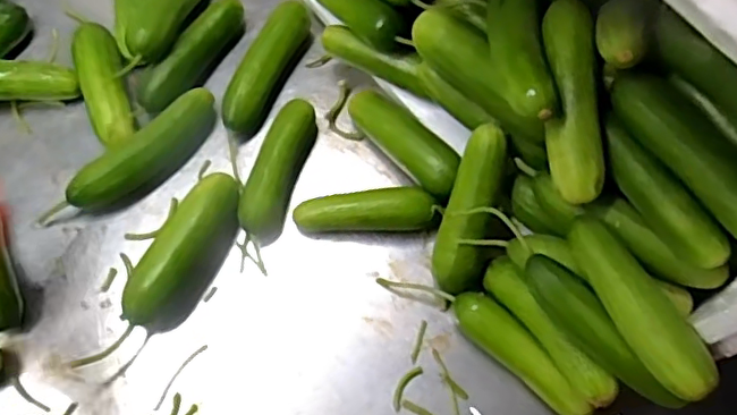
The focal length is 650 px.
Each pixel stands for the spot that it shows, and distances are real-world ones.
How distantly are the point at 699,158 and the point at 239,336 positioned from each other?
0.321 m

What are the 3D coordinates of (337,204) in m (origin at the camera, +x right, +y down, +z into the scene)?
(-0.023, -0.002, 0.481)

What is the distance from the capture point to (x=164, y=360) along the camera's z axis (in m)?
0.463

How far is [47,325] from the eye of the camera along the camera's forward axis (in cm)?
47.4

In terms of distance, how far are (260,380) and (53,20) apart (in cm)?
37.3

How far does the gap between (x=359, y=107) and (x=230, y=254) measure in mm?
152

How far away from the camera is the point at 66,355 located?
1.526ft

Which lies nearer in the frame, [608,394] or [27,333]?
[608,394]

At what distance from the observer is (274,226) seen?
490mm

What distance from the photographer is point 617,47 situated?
36.1 cm

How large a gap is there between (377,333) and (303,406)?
0.071m

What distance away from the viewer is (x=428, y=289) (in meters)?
0.478

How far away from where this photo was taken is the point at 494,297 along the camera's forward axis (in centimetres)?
45.5

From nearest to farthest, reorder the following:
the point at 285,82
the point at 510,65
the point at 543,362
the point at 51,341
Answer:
the point at 510,65, the point at 543,362, the point at 51,341, the point at 285,82

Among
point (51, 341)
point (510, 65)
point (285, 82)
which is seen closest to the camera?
point (510, 65)

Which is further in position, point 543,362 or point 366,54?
point 366,54

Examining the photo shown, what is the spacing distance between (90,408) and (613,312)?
35.0 centimetres

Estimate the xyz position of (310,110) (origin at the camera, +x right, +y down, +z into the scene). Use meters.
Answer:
(-0.047, -0.077, 0.522)

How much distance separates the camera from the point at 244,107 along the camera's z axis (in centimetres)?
51.9

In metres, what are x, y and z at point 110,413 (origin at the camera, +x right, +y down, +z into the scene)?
(-0.178, 0.142, 0.451)

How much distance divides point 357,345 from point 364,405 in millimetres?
42

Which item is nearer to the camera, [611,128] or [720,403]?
[611,128]

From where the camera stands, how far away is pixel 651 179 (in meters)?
0.379
